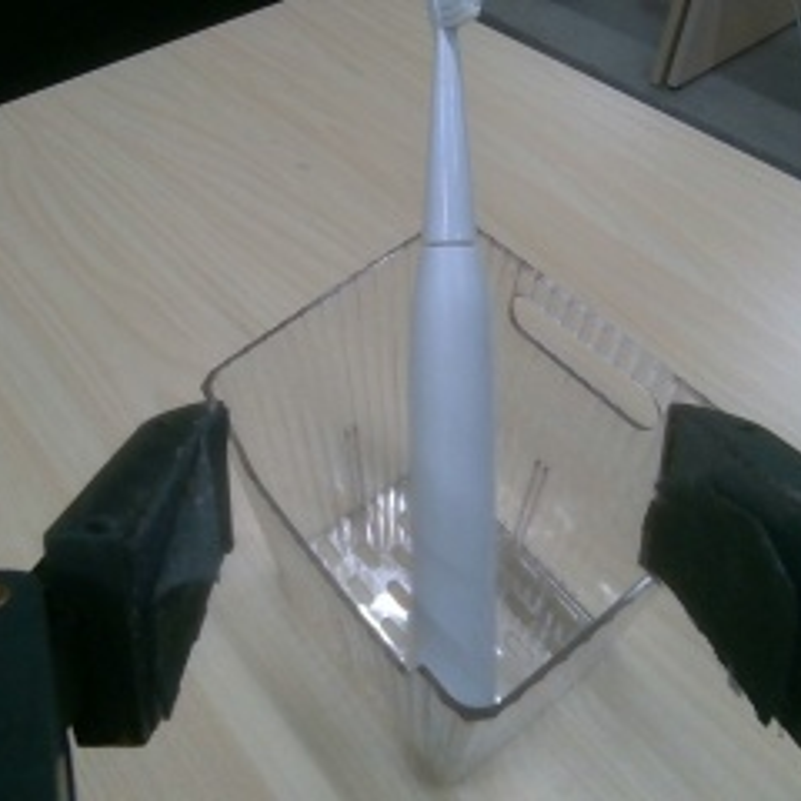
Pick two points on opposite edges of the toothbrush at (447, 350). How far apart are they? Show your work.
Real span ≈ 2.1 cm
Edge pixels: (411, 351), (488, 350)
Apparent span = √((488 - 411)² + (351 - 350)²) = 77 px
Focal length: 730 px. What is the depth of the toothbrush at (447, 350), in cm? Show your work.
Distance = focal length · real span / apparent span = 730 · 2.1 / 77 = 19.9 cm
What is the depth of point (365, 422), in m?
0.248
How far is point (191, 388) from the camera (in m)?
0.321
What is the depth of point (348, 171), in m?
0.416
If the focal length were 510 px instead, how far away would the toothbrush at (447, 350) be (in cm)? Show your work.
Distance = focal length · real span / apparent span = 510 · 2.1 / 77 = 13.9 cm
